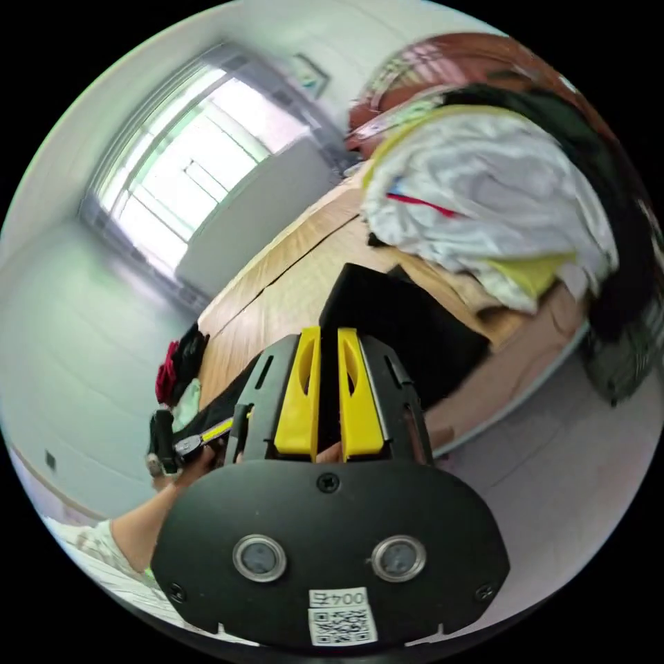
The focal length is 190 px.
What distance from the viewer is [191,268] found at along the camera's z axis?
2.220 m

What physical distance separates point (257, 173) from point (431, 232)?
2.432 metres

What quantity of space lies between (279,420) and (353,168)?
6.981 feet

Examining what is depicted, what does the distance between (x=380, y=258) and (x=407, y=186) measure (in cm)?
21.3

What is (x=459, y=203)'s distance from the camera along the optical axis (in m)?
0.211

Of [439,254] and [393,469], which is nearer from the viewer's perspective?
[393,469]

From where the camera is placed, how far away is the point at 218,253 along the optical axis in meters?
2.190

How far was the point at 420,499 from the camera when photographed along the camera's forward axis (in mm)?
38

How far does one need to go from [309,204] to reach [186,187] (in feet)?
5.548

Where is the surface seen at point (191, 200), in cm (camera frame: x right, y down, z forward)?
(-180.5, -176.8, 175.9)

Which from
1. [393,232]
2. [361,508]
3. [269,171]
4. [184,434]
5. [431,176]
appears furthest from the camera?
[269,171]

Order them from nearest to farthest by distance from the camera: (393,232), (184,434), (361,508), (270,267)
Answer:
(361,508) → (393,232) → (184,434) → (270,267)

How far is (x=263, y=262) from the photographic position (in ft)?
4.362

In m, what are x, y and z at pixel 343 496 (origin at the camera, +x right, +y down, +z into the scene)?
(0.004, 0.043, 0.041)

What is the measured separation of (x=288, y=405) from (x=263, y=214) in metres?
2.581

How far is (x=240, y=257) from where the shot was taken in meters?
2.292

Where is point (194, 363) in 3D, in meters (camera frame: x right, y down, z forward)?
(-0.779, 0.154, 0.940)

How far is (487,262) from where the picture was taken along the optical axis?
0.779ft

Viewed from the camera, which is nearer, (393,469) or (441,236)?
(393,469)

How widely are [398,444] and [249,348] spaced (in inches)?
27.77

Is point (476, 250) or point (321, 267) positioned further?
point (321, 267)

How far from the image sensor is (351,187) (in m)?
1.184

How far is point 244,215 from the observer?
77.36 inches
